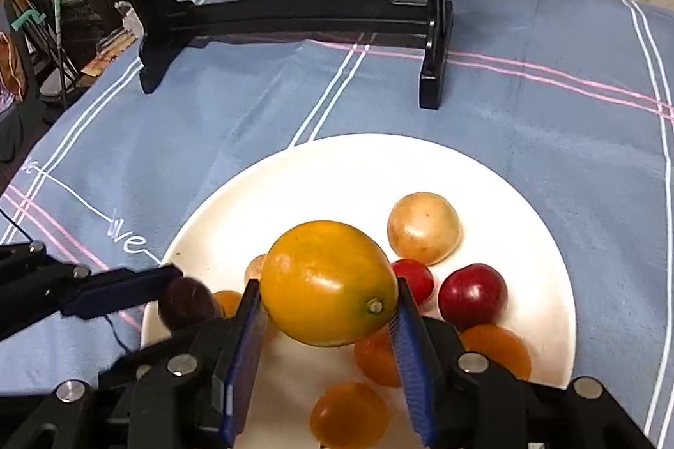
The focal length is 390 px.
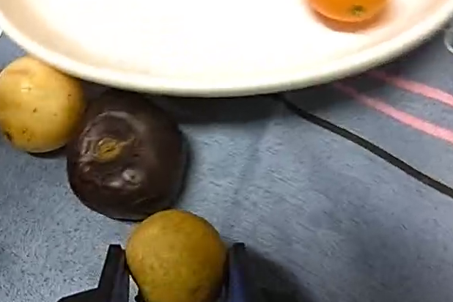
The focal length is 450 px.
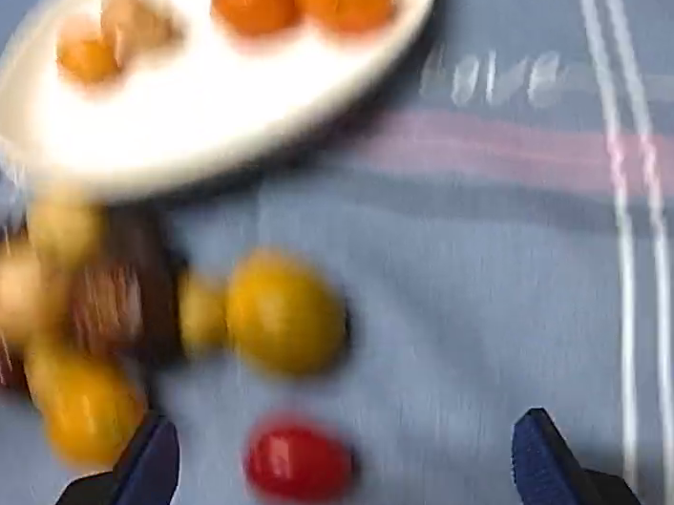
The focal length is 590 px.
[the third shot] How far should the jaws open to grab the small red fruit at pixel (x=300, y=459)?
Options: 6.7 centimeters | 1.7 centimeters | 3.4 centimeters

3.4 centimeters

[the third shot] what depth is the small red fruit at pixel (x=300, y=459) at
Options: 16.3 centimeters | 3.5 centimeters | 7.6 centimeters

16.3 centimeters

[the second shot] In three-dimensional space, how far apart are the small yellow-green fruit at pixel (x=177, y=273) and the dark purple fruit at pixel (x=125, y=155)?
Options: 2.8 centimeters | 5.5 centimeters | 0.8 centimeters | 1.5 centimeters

5.5 centimeters

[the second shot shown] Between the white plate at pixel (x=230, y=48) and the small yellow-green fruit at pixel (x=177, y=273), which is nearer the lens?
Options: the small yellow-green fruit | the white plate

the small yellow-green fruit

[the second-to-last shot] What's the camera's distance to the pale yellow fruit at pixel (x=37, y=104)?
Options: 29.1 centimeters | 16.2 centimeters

16.2 centimeters

